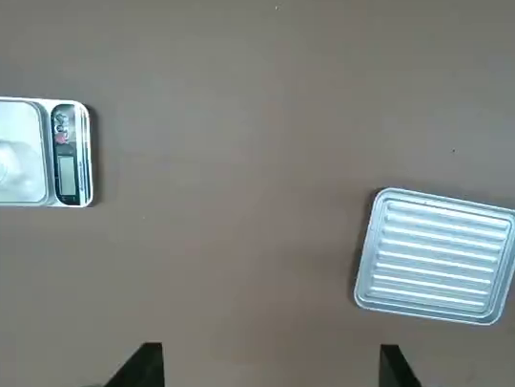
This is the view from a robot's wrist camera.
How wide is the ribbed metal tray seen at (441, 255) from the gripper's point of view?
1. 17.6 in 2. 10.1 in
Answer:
2
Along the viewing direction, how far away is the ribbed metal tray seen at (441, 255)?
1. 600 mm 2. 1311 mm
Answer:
1
